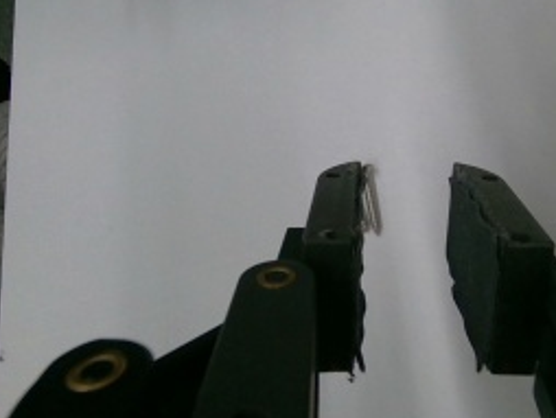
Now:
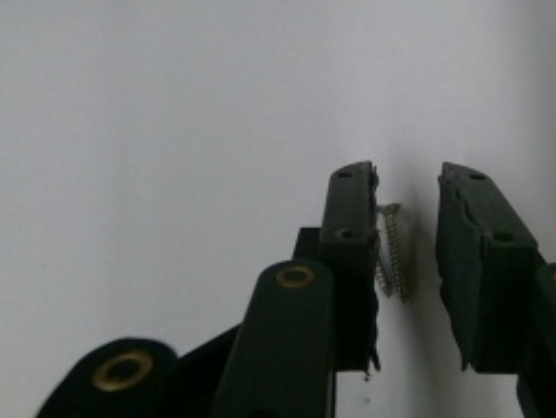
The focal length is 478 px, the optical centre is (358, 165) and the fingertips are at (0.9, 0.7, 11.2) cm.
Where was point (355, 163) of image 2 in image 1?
[344, 163]
